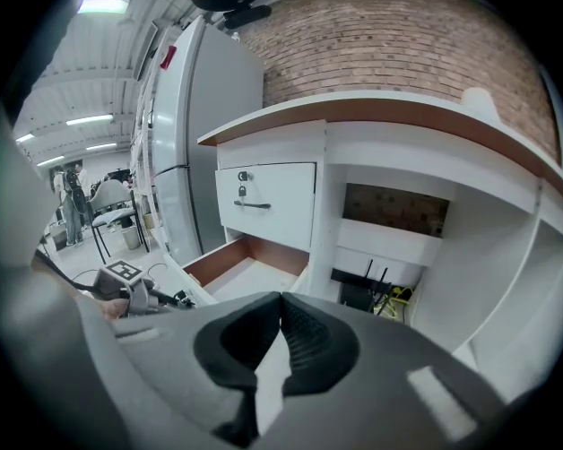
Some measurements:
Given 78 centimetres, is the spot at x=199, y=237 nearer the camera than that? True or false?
True
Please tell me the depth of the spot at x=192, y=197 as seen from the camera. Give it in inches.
Roughly 20.3 inches
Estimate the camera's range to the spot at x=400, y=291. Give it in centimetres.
Roughly 59.9 centimetres
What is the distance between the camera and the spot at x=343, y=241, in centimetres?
Roughly 67.6 centimetres
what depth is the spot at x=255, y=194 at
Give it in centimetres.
Roughly 31.1 centimetres
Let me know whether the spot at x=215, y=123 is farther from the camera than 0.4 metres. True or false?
True
